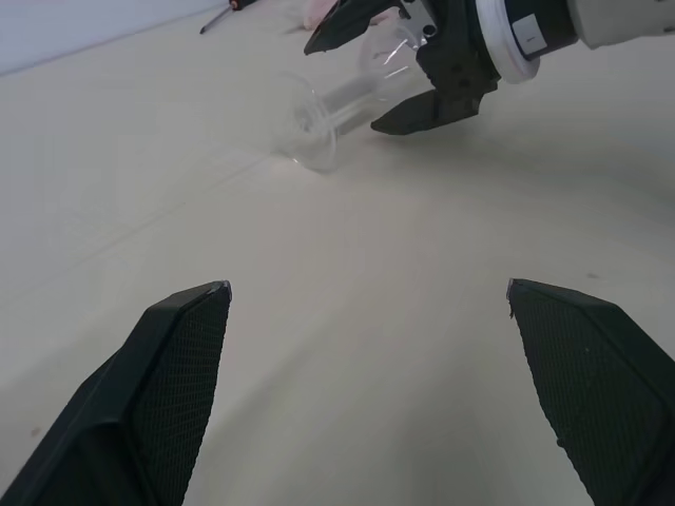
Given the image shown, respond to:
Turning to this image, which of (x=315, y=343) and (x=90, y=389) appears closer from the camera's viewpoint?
(x=90, y=389)

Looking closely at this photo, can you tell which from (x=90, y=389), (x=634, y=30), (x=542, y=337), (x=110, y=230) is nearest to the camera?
(x=90, y=389)

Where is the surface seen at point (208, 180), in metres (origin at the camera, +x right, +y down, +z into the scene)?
(-0.097, -0.059, 0.323)

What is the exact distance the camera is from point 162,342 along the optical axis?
6.7cm

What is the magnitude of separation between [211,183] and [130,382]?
0.276 metres

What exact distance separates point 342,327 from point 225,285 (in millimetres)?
120

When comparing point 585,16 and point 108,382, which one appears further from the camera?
point 585,16

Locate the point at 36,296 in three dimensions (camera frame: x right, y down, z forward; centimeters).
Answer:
(-17.6, 2.4, 24.5)

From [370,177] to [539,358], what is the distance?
23.5 centimetres

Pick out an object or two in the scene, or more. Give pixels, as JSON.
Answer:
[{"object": "wine glass", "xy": [314, 127]}]

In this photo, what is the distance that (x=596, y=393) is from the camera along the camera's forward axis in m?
0.069

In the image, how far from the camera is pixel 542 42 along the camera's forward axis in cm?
21.1

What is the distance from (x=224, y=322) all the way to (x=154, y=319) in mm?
26

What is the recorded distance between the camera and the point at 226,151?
0.350 m

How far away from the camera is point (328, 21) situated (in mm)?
243

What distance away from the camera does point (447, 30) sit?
221 millimetres

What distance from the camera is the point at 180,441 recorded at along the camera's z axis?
7.0 cm

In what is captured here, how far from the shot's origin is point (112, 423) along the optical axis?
0.183ft
